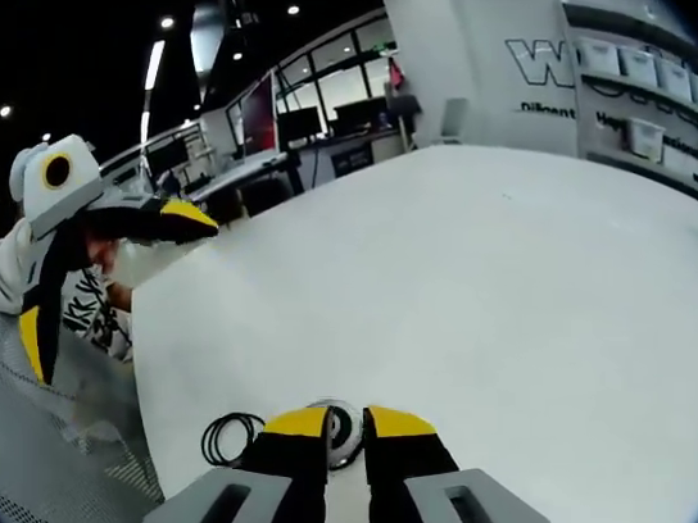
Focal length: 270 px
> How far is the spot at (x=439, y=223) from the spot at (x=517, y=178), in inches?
10.1 inches
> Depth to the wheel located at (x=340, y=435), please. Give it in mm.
126 millimeters
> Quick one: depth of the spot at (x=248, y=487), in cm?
4.4 centimeters
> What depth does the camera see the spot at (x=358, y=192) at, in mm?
534 millimeters
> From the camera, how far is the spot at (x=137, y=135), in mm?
2643 millimeters
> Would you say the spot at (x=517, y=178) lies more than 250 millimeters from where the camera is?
yes
